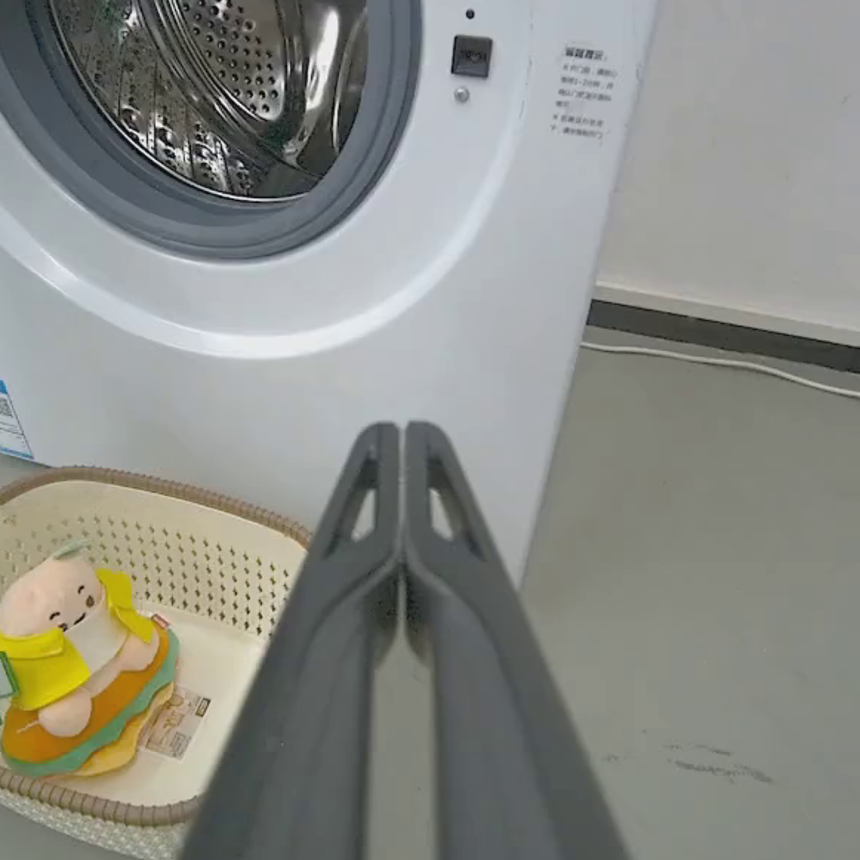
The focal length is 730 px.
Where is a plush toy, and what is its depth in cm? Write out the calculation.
Location: (86, 650)
Edge pixels: (67, 545), (101, 771)
Size in pixels = √((101 − 67)² + (771 − 545)²) = 229 px
Actual size ≈ 17.3 cm
Depth = focal length × actual size ÷ size in pixels = 730 × 17.3 ÷ 229 = 55.1 cm
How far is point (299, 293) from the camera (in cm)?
56.0
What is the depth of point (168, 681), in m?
0.578
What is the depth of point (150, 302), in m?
0.613
